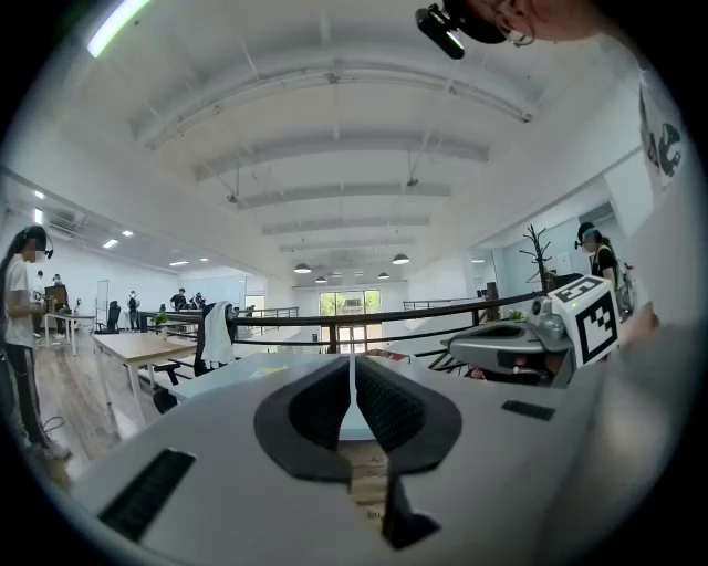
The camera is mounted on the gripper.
- Estimate the real-world distance between the spot at pixel (357, 123) and the spot at pixel (239, 220). Measure in meters. Just the number.
= 3.85
- Which is at less depth: the spot at pixel (382, 146) or the spot at pixel (214, 352)?
= spot at pixel (214, 352)
- Is the spot at pixel (239, 220) more than 2 m from where the picture was taken? Reply YES or NO.
= YES
- camera distance: the spot at pixel (392, 315) less than the spot at pixel (232, 194)? Reply YES or NO.
= YES
- Kindly provide the distance between the spot at pixel (382, 146) and the spot at pixel (392, 315). Measure in meters. Just the number.
= 2.69
